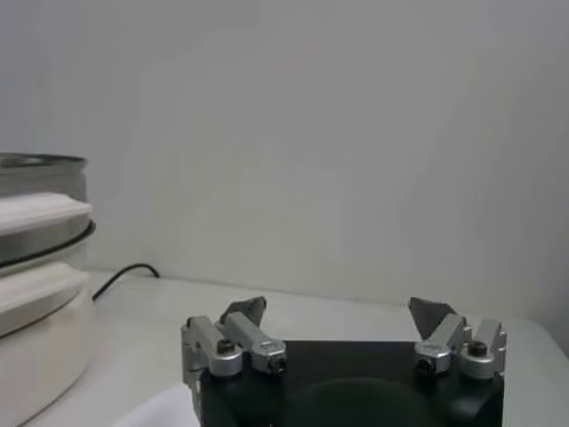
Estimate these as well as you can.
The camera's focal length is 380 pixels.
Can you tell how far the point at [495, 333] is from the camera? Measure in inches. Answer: 6
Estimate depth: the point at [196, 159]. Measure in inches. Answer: 25
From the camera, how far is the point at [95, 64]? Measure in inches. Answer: 26
